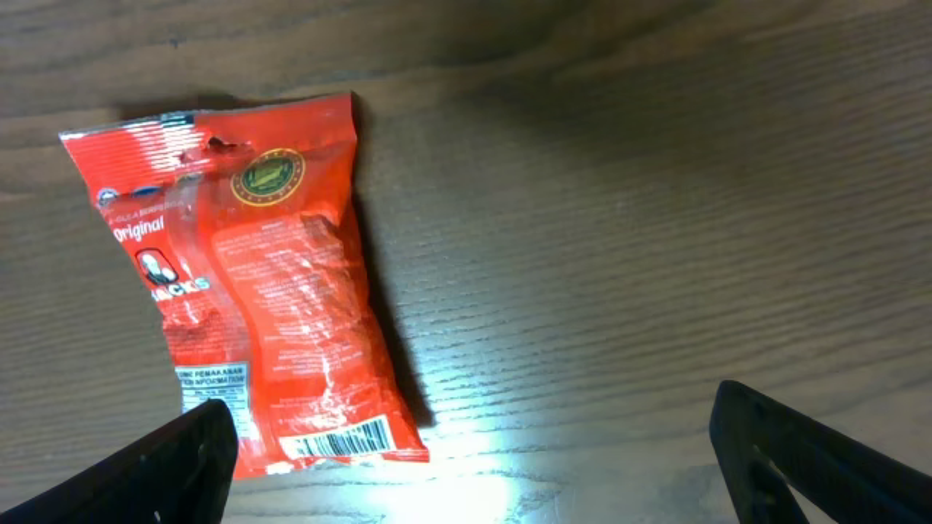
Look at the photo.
find the forward offset of the printed barcode from the fingertips along the tool axis
Answer:
Approx. 0.073 metres
fingers -> the red stick packet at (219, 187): lateral, vertical, depth?
Answer:
Left 0.094 metres, up 0.021 metres, forward 0.105 metres
How far sideways must you move the gripper to be aligned with the printed barcode?
Answer:
Left 0.040 metres
I'd like to know the vertical offset, gripper frame, from my fingers' line to the printed barcode.
Answer:
Down 0.076 metres
